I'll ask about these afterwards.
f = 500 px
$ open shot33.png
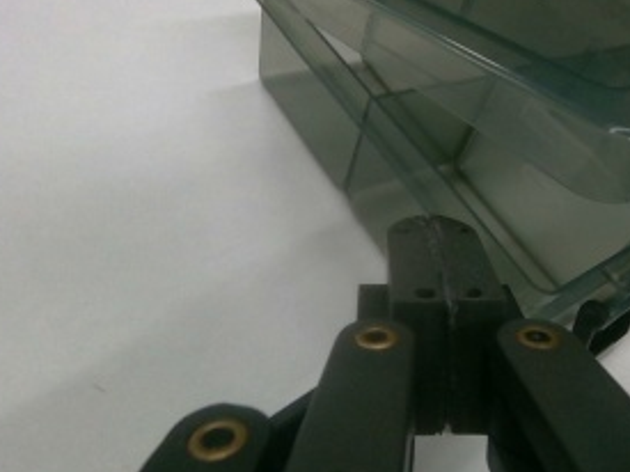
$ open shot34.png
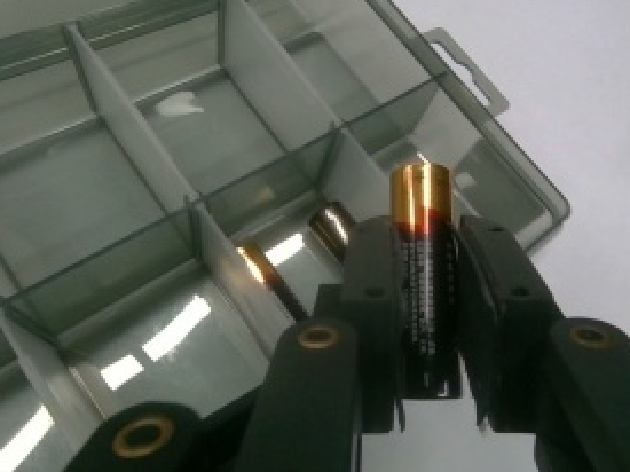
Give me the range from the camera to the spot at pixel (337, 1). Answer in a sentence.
The spot at pixel (337, 1) sits 8 inches from the camera.

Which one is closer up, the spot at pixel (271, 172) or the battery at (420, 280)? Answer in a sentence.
Comparing how far the spot at pixel (271, 172) and the battery at (420, 280) are from the camera, the nearer is the battery at (420, 280).

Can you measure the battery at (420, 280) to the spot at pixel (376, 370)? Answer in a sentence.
The straight-line distance between the battery at (420, 280) and the spot at pixel (376, 370) is 1 inch.

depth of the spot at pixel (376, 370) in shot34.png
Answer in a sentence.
The scene depth at the spot at pixel (376, 370) in shot34.png is 3 inches.

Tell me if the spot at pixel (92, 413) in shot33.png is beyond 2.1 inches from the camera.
yes

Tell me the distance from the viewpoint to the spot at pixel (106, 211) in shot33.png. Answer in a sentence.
The depth of the spot at pixel (106, 211) in shot33.png is 5 inches.

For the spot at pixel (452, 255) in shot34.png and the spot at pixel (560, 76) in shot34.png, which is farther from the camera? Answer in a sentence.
When the spot at pixel (452, 255) in shot34.png and the spot at pixel (560, 76) in shot34.png are compared by camera distance, the farther is the spot at pixel (560, 76) in shot34.png.

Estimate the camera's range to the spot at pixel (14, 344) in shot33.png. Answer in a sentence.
The spot at pixel (14, 344) in shot33.png lies at roughly 5 inches from the camera.

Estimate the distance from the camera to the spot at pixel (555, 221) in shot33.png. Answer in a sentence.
Measured from the camera, the spot at pixel (555, 221) in shot33.png is 6 inches away.

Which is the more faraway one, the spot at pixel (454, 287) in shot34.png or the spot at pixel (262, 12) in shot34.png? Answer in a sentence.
Of the pair the spot at pixel (454, 287) in shot34.png and the spot at pixel (262, 12) in shot34.png, the one farther out is the spot at pixel (262, 12) in shot34.png.

